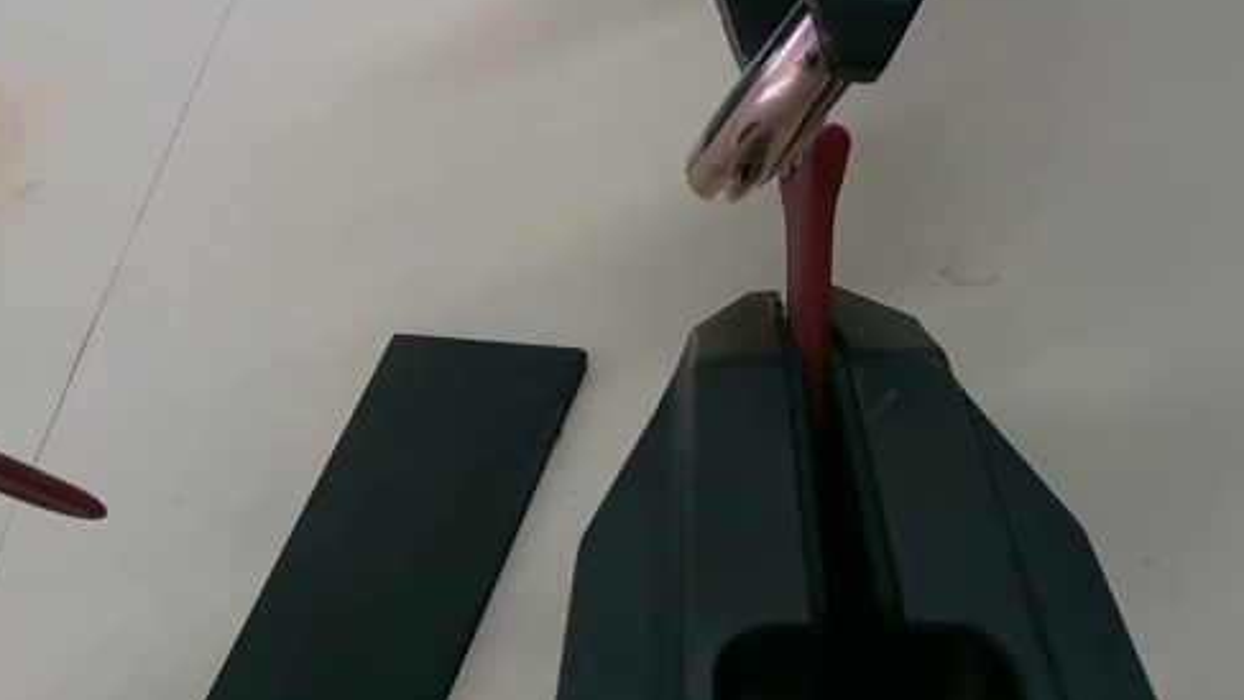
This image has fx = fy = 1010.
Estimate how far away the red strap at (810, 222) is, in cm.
8.2
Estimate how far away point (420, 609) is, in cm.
19.6
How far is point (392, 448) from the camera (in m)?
0.223
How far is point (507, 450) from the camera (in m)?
0.212
